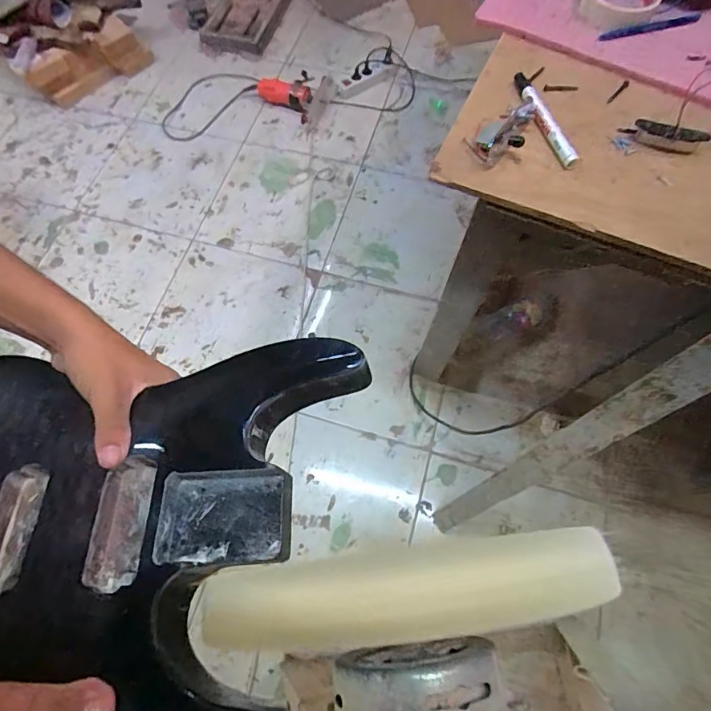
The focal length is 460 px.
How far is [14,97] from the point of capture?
1.49 meters

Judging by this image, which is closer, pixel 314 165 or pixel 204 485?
pixel 204 485

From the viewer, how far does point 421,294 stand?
123.9cm

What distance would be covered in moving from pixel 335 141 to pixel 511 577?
4.624 feet

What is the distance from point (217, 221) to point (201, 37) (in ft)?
2.52

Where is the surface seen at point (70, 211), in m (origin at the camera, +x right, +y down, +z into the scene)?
(-0.836, -0.423, 1.303)

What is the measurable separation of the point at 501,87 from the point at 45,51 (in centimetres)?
156.3

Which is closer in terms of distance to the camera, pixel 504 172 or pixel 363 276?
pixel 504 172

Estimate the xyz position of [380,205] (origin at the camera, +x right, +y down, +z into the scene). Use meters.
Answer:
(0.075, -0.450, 1.349)

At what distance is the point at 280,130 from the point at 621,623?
1.55 m

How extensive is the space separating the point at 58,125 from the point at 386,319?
4.158 feet

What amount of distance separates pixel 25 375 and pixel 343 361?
28.6 centimetres

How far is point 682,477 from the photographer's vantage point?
98.9 cm

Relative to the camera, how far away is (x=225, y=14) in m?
1.59

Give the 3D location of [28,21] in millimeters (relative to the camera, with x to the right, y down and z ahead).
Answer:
(-1009, -1032, 1345)

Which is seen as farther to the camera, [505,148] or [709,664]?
[709,664]

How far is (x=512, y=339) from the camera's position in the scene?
3.874 feet

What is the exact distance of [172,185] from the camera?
137.8cm

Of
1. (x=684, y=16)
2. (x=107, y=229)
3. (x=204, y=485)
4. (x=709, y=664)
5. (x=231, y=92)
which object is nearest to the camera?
(x=204, y=485)

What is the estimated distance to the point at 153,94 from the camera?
59.77 inches

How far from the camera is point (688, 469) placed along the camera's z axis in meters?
0.98

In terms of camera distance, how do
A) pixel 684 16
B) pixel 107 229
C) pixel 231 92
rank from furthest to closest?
pixel 231 92
pixel 107 229
pixel 684 16

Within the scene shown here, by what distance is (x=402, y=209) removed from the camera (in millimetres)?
1356
